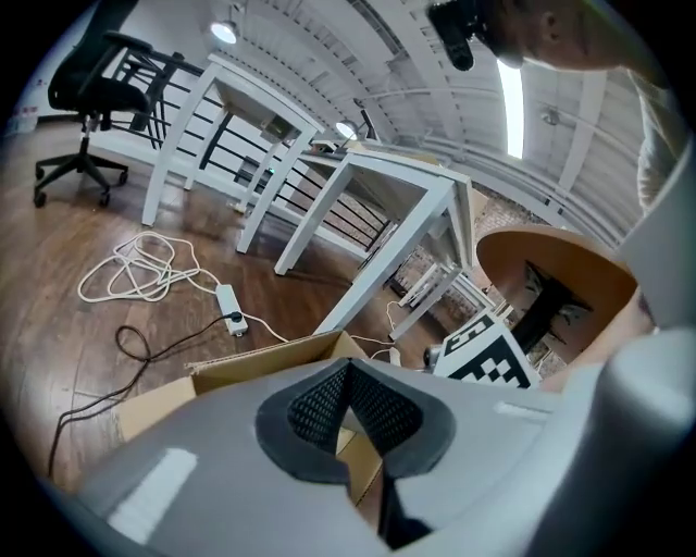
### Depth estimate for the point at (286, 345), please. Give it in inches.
12.3 inches

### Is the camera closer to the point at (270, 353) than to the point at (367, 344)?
Yes

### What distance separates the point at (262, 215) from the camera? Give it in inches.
29.3 inches

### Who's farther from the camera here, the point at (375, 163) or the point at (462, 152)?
The point at (462, 152)

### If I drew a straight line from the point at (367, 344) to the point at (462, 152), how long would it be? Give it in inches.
126.9 inches

